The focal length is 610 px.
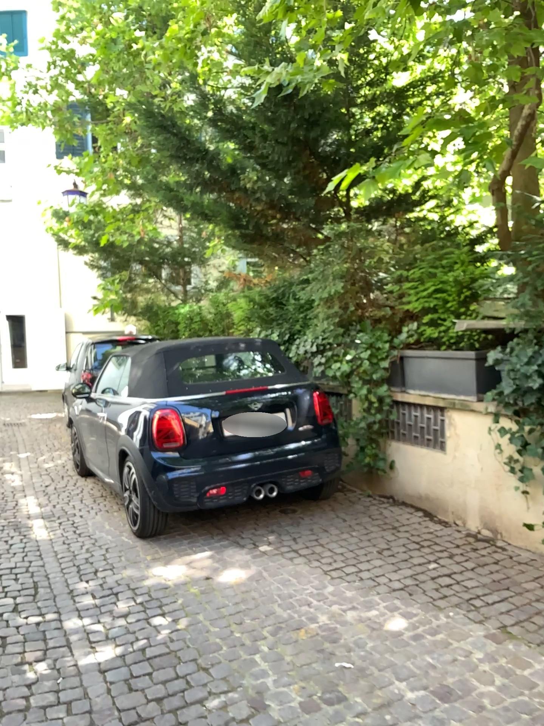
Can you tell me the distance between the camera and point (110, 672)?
105 inches

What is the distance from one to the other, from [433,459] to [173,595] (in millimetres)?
2201

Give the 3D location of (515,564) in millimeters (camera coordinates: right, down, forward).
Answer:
(1440, 1207, 3613)

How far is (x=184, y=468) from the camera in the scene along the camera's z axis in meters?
4.18

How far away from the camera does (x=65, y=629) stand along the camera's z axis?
3.07 m

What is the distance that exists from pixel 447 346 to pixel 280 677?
2.74 meters

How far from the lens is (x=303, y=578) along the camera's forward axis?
3533mm

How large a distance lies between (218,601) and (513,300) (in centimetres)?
236

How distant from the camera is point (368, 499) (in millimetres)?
4996

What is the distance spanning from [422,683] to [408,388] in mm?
2616

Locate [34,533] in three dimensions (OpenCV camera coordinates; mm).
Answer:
(-1811, 1304, 4609)

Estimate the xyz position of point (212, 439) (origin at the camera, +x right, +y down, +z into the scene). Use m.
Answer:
(-0.42, 0.55, 4.25)

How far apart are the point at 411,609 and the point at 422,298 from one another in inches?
94.0

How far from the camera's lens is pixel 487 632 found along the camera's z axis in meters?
2.83

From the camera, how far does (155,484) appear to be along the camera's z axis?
166 inches

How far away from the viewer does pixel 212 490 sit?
4305 mm

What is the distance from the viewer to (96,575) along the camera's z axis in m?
3.77

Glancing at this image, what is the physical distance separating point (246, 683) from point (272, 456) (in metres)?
2.15
